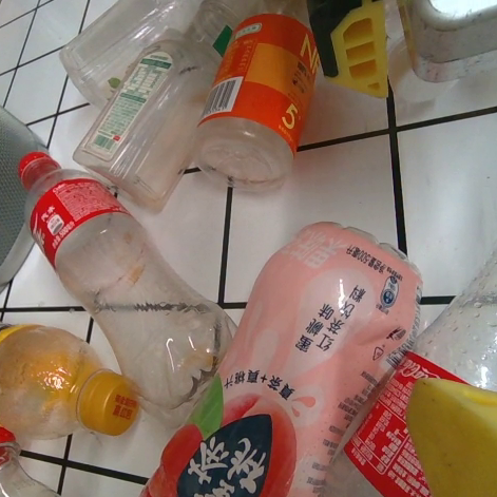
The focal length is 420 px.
From the camera's spot, on which side of the white-and-green label at (123,106) should I tell someone to look for the orange-labelled bottle at (266,92), left or right? right
Would a small move of the gripper to the camera's left take it farther from the white-and-green label at (123,106)? no
Which side of the pink-labelled bottle at (303,362), right or left from the camera's view, can a gripper come in from sideways with no risk of bumping the orange juice bottle at (18,371)? right
With image x growing to the right, if the target is the orange-labelled bottle at (266,92) and the gripper is at the orange juice bottle at (18,371), is the error (target x minus gripper x) positive or negative? positive
In a nearest-first ordering of the pink-labelled bottle at (303,362) and the orange juice bottle at (18,371) by distance from the camera, would placing the orange juice bottle at (18,371) second be correct or wrong? correct
If the photo were read like a map with north at the top, which of the white-and-green label at (123,106) or the pink-labelled bottle at (303,362) would be further south? the pink-labelled bottle
